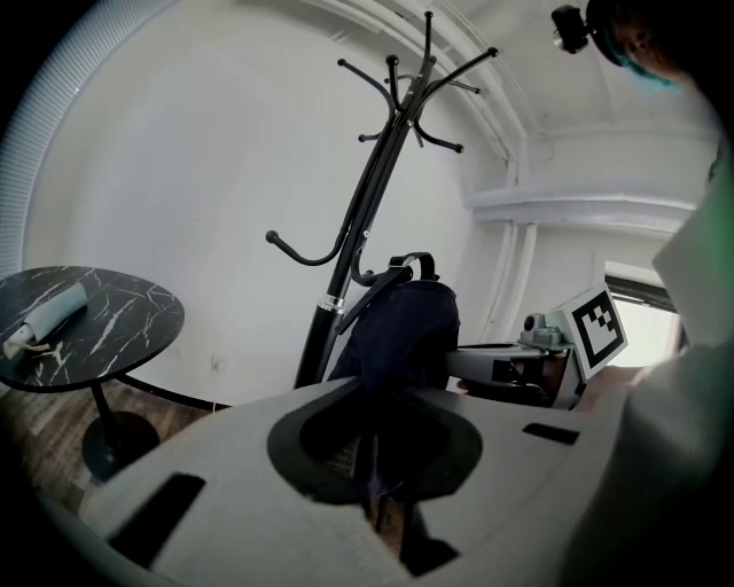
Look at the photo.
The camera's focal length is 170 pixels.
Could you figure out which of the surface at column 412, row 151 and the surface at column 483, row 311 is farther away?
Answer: surface at column 483, row 311
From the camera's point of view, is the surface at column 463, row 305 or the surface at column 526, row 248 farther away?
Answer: surface at column 463, row 305
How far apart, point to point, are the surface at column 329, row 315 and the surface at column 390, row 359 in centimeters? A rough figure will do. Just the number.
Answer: 19
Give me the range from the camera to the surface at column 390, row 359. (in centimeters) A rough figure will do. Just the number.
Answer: 10
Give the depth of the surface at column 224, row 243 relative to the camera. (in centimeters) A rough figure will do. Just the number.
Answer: 66
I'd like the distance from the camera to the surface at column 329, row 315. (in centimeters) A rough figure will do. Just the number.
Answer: 27
